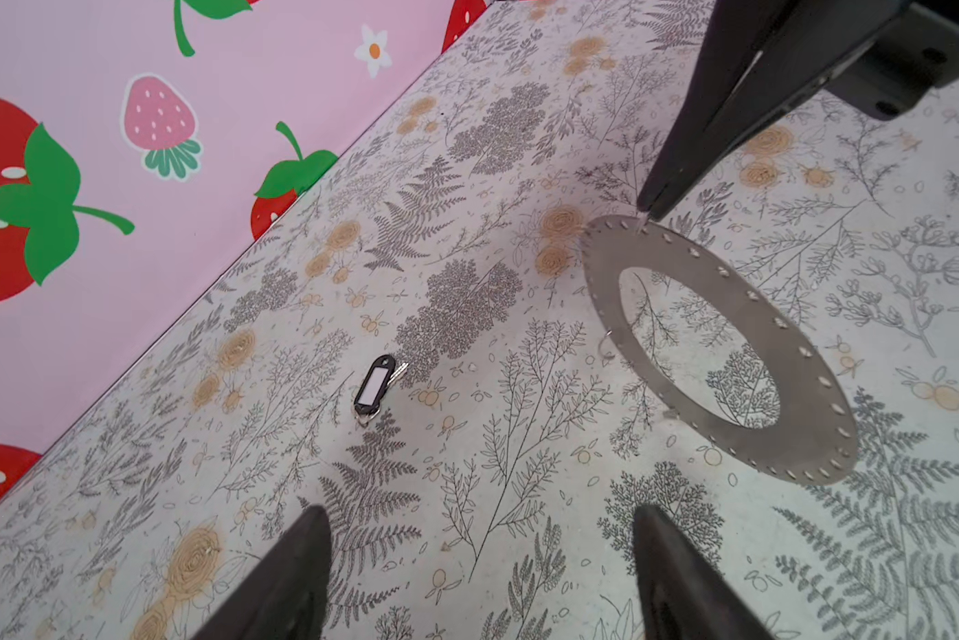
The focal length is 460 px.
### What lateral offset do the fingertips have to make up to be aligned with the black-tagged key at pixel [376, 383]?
For the black-tagged key at pixel [376, 383]: 8.3 cm left.

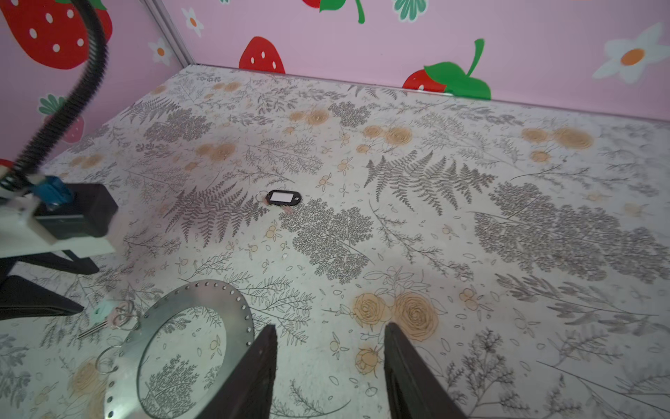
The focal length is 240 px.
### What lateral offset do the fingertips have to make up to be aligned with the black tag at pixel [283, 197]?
For the black tag at pixel [283, 197]: 6.0 cm left.

